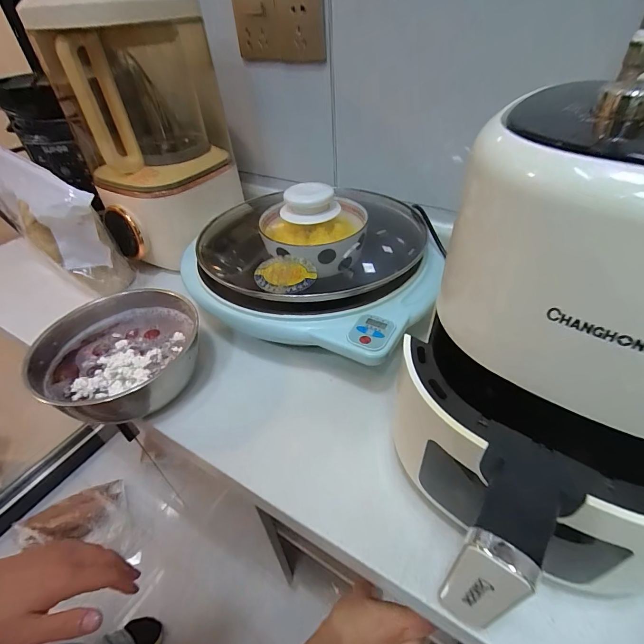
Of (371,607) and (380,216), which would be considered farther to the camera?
(380,216)

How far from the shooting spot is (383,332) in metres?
0.394

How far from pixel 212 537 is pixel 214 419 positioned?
34.23 inches

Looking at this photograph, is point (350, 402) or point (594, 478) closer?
point (594, 478)

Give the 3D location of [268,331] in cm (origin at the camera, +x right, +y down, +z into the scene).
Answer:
(-6.4, 1.2, 43.6)

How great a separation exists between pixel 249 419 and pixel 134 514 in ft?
3.197

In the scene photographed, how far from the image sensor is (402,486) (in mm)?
357

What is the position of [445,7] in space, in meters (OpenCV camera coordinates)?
(0.168, -0.429, 0.496)

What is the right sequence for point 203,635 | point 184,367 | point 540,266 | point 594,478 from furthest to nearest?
point 203,635 > point 184,367 > point 540,266 > point 594,478

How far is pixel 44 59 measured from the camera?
502 mm

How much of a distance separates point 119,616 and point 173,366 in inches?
36.85

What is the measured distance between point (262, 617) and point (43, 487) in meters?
0.771

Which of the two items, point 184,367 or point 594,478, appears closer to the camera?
point 594,478

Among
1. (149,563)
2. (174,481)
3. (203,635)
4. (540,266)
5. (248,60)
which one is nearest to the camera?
(540,266)

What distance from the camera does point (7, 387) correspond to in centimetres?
192.0

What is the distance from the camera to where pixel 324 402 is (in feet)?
1.445

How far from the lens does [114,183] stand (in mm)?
568

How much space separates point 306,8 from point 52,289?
0.647 meters

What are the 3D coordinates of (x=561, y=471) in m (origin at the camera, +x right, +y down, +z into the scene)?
(0.142, 0.089, 0.215)

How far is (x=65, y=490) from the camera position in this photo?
1130 millimetres

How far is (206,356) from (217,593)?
86.2cm

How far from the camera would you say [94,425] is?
1.193 metres

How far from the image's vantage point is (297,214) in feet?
1.583
